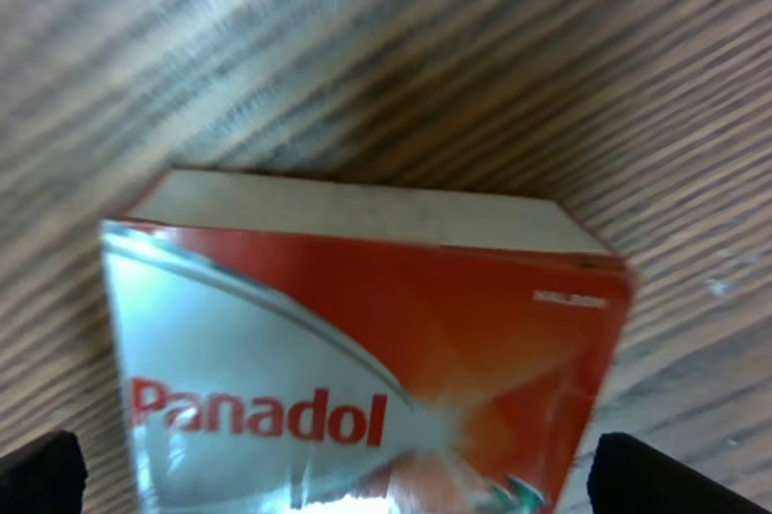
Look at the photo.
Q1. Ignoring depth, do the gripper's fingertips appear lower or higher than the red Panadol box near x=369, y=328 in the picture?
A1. lower

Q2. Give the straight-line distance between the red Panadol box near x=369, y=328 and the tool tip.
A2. 3.3 centimeters

